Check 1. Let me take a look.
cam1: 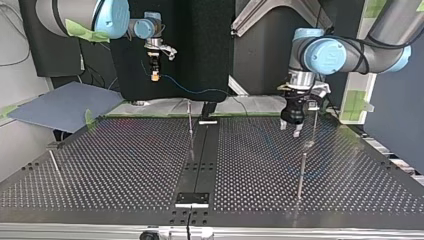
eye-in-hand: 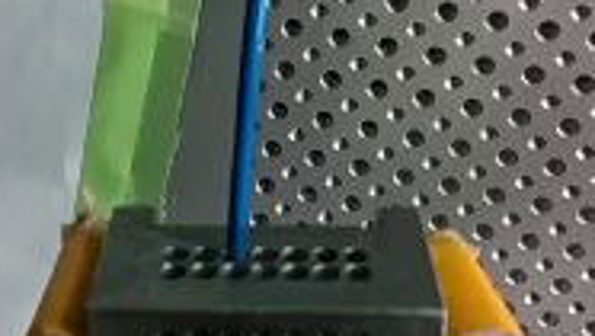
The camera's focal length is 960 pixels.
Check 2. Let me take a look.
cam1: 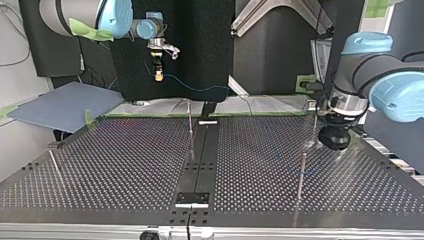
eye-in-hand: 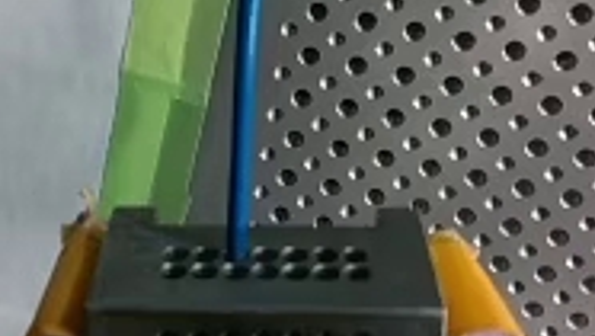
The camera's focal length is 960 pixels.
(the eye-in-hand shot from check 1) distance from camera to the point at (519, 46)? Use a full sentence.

The camera sees the point at (519, 46) at a depth of 39.3 centimeters.

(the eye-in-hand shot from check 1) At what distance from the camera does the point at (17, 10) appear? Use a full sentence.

The z-distance from the camera to the point at (17, 10) is 41.4 centimeters.

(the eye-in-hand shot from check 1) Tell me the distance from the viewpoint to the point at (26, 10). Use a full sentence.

From the lens, the point at (26, 10) is about 41.3 centimeters away.

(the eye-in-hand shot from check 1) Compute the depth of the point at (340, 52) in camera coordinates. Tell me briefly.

The depth of the point at (340, 52) is 40.1 centimeters.

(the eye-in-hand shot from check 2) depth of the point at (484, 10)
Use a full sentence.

Along the camera's viewing axis, the point at (484, 10) is 38.1 centimeters out.

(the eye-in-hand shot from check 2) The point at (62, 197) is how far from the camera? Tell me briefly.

The depth at the point at (62, 197) is 45.6 centimeters.

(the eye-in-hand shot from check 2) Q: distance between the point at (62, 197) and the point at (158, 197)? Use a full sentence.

The Euclidean distance from the point at (62, 197) to the point at (158, 197) measures 4.9 centimeters.

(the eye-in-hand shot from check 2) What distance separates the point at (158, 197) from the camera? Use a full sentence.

The point at (158, 197) lies at roughly 44.5 centimeters from the camera.

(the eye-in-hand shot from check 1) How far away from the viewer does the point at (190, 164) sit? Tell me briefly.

The point at (190, 164) sits 44.0 centimeters from the camera.

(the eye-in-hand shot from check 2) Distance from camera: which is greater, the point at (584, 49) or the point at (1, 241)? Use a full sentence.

Comparing how far the point at (584, 49) and the point at (1, 241) are from the camera, the farther is the point at (1, 241).

